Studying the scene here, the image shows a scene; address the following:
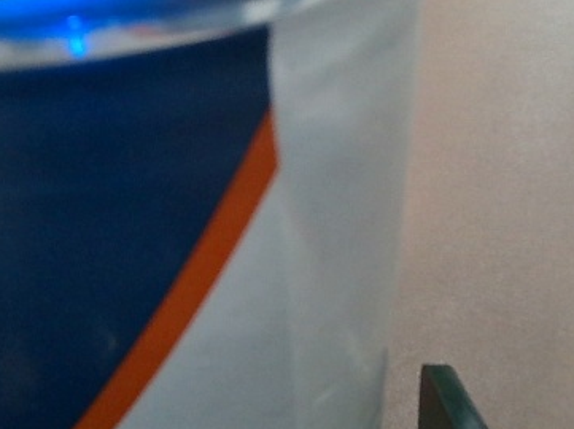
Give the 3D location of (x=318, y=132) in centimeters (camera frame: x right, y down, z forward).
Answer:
(0.5, -1.4, 10.2)

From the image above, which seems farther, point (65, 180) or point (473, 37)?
point (473, 37)

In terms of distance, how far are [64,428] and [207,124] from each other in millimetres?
61

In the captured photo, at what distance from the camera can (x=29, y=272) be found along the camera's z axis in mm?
91

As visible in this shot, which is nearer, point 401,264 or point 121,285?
point 121,285

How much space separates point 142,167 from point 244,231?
0.84 inches

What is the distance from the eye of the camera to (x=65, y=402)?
106mm

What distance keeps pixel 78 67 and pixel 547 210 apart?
0.294 meters

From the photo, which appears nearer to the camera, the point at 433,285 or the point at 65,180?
the point at 65,180

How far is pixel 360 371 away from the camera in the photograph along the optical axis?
0.226 metres

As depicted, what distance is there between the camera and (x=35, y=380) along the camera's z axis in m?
0.103

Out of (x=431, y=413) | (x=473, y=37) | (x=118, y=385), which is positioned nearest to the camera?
(x=118, y=385)

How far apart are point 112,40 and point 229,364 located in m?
0.061

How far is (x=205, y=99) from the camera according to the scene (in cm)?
8.6

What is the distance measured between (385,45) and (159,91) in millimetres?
43

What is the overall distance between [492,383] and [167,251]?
19.6 centimetres

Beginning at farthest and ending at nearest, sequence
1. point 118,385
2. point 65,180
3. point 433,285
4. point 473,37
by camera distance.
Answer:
1. point 473,37
2. point 433,285
3. point 118,385
4. point 65,180

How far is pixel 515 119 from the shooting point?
38.4 centimetres

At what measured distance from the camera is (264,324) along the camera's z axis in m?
0.113

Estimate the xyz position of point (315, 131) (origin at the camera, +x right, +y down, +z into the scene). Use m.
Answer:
(0.005, -0.014, 0.101)

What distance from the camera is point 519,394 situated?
0.246 meters

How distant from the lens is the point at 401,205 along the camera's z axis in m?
0.326

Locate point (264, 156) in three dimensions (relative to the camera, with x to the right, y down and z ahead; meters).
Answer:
(-0.004, -0.009, 0.096)
